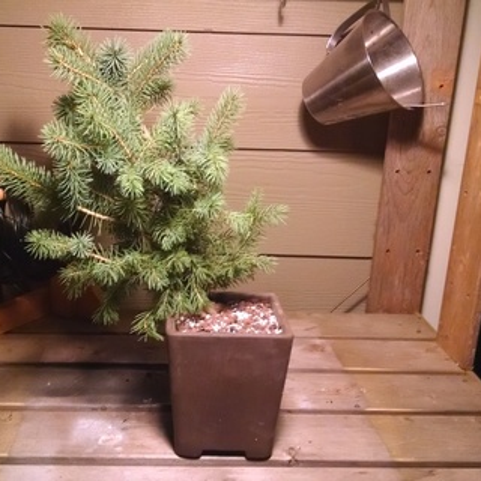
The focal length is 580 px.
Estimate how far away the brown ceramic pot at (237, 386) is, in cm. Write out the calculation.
Opposite edges: (229, 291), (229, 453)
Physical size ≈ 22.4 cm
Size in pixels = 453 - 291 = 162 px
Distance from the camera = focal length * physical size / size in pixels = 580 * 22.4 / 162 = 80.2 cm
